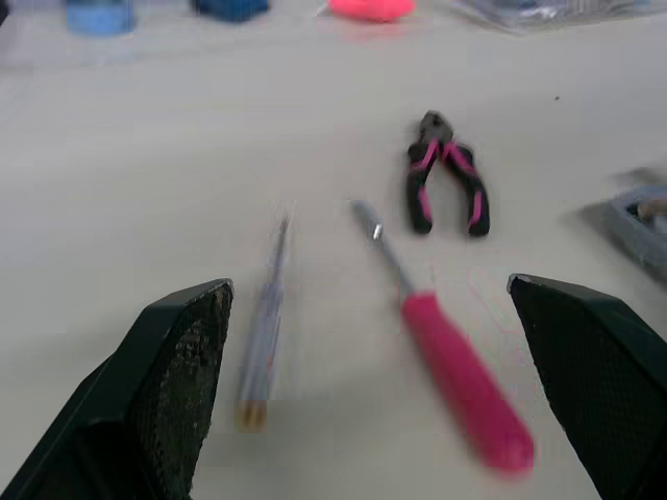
Depth-wise, the screwdrivers at pixel (262, 332) or point (602, 365): which comes first? Tell me briefly.
Point (602, 365), by the look of it.
Depth-wise, point (551, 223) or point (149, 332): which comes first? Tell me briefly.
Point (149, 332), by the look of it.
Depth-wise, point (606, 423) or point (240, 410): which comes first? Tell me briefly.
Point (606, 423), by the look of it.
Depth-wise, point (622, 186) or point (644, 460): which comes first? Tell me briefly.
Point (644, 460), by the look of it.
How much is the distance from the screwdrivers at pixel (262, 332) to point (240, 410) in centimetres? Tell me briefly.
Best guess: 4.0 centimetres.
